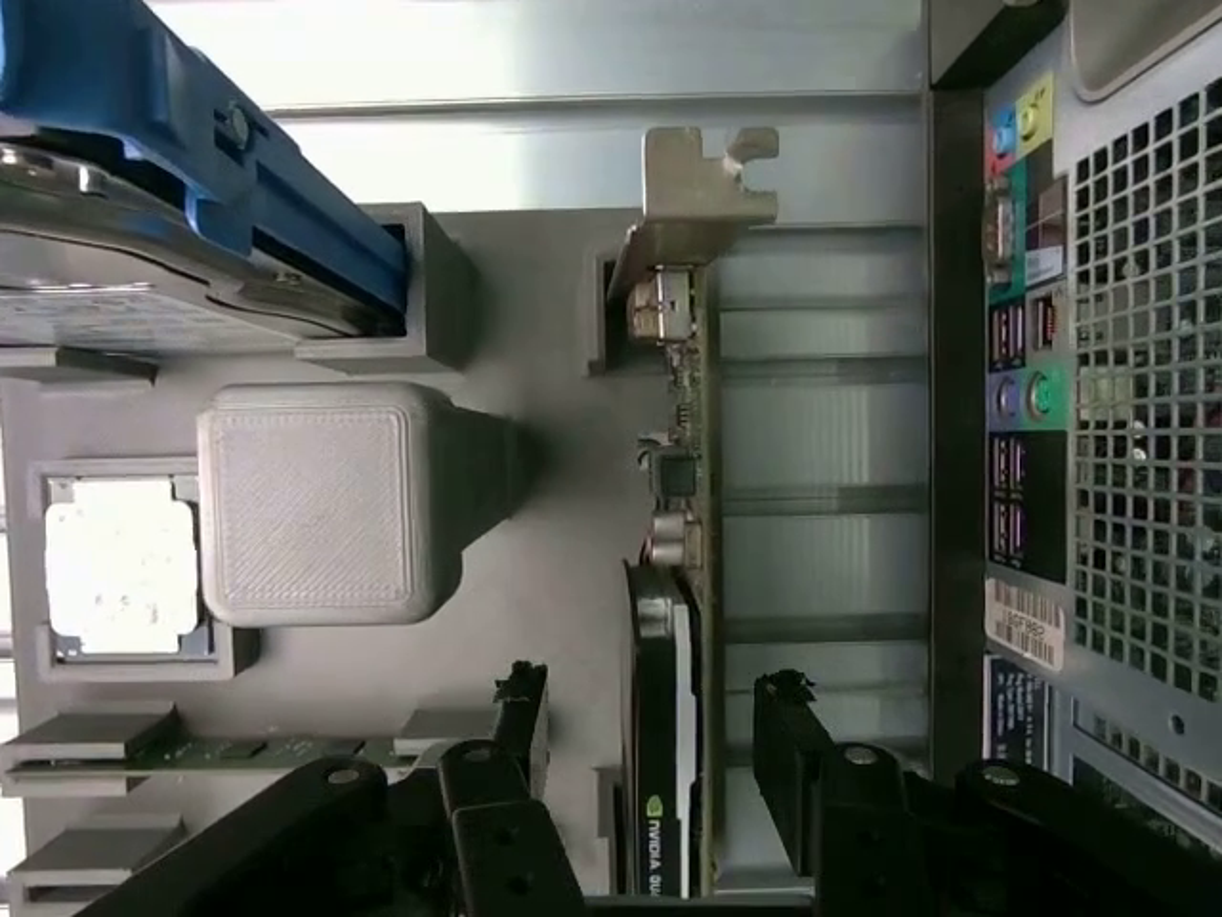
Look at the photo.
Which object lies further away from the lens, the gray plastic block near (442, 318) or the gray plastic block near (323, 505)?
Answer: the gray plastic block near (442, 318)
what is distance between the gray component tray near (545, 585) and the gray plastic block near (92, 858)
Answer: roughly 150 mm
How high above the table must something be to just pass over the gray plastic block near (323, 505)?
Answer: roughly 146 mm
